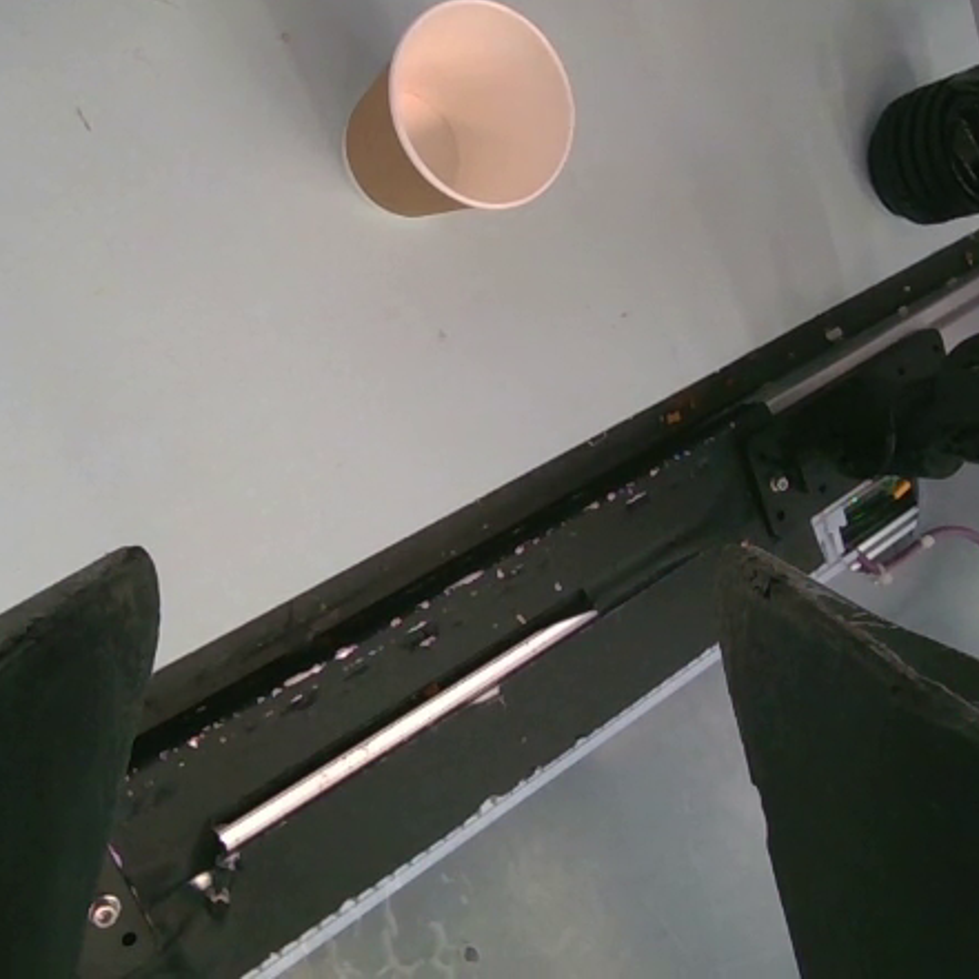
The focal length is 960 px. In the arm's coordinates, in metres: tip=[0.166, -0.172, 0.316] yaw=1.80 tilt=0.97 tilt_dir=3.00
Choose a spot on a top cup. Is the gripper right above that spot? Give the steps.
Top cup: at (462, 123)
Going straight down, the gripper lands at: (120, 487)
Offset right in the image ≈ 0.165 m
Offset up in the image ≈ 0.180 m
Image right, in the arm's axes = (cos(yaw), sin(yaw)) = (cos(1.80), sin(1.80)) = (-0.227, 0.974)
Image up, in the arm's axes = (-sin(yaw), cos(yaw)) = (-0.974, -0.227)
Move = offset right × image right + offset up × image up = 0.165 × (-0.227, 0.974) + 0.180 × (-0.974, -0.227) = (-0.213, 0.120) m
Target = tip + move = (0.166, -0.172) + (-0.213, 0.120) = (-0.047, -0.052) m
Distance to move = √((-0.213)² + 0.120²) = 0.244 m
Lined up (within 0.02 m)? 0.244 ≥ 0.02, so no
